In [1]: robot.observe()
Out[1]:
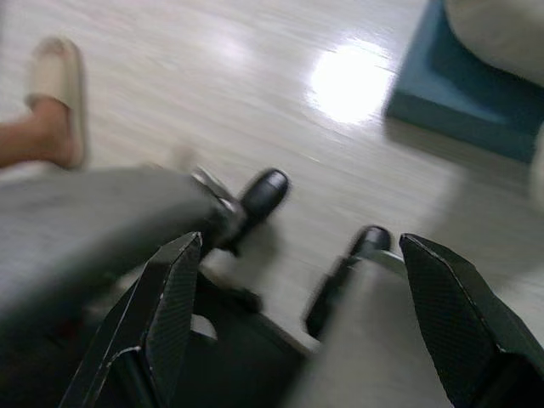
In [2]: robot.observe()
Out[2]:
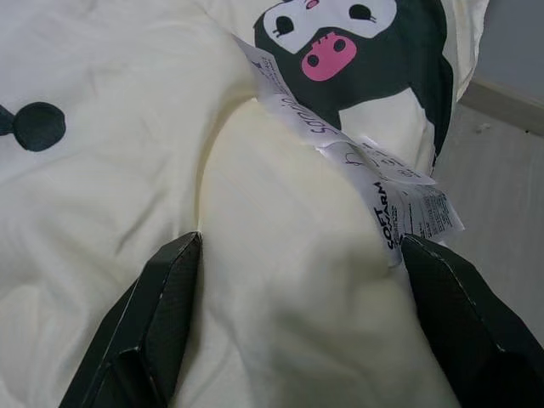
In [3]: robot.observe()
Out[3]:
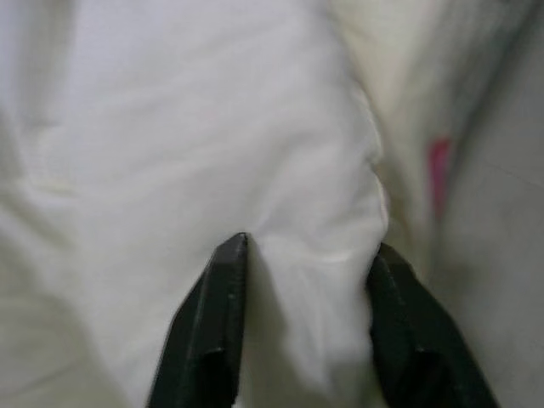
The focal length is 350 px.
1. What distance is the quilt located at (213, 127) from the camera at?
Around 111 mm.
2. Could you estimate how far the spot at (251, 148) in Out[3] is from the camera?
I'd say 107 mm.
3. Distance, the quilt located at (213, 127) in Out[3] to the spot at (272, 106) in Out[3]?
20 mm or so.
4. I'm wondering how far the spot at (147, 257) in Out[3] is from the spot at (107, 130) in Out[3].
approx 48 mm
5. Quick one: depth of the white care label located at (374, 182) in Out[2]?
The camera is 102 mm from the white care label located at (374, 182) in Out[2].
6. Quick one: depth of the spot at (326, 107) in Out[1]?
614 mm, roughly.
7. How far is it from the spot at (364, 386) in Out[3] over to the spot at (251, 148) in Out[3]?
About 72 mm.
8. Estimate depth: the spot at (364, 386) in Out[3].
The spot at (364, 386) in Out[3] sits about 84 mm away.
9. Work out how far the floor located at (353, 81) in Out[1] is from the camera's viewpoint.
Its depth is about 607 mm.
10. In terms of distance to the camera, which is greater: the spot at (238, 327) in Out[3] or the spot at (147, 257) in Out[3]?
It's the spot at (147, 257) in Out[3].
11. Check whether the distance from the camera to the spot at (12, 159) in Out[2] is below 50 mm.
no
